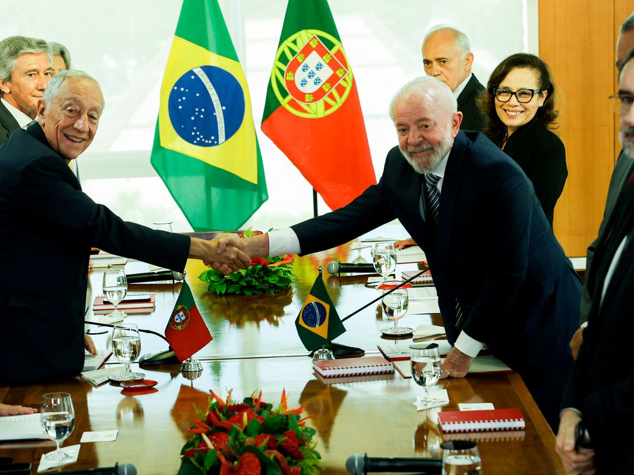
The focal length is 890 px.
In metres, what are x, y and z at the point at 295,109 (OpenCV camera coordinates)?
(-0.15, -0.89, 6.21)

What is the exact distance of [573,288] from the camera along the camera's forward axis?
310cm

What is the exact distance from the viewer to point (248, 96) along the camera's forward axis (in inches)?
246

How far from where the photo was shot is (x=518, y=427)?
211 cm

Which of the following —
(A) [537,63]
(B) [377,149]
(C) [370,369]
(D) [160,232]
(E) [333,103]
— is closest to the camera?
(C) [370,369]

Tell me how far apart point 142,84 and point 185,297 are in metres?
5.22

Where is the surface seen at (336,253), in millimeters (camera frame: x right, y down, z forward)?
(100, 86, 4711)

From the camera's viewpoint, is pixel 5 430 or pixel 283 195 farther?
pixel 283 195

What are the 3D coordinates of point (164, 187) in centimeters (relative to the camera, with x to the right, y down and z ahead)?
(-134, -44, 784)

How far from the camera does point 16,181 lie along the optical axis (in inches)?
112

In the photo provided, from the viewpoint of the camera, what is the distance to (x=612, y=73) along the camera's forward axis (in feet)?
23.8

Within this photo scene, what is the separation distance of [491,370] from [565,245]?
529cm

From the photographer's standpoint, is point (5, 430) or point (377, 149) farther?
point (377, 149)

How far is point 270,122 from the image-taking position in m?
6.21

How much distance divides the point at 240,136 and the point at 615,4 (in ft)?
10.9

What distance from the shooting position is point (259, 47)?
7.65 m

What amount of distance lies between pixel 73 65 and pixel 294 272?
407 cm

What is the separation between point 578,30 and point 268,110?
9.20ft

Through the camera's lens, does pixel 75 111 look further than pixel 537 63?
No

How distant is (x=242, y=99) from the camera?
6.21 meters

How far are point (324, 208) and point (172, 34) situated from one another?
1989mm

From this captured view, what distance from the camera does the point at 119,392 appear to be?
2.49 meters

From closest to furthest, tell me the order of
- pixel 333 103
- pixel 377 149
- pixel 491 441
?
pixel 491 441
pixel 333 103
pixel 377 149
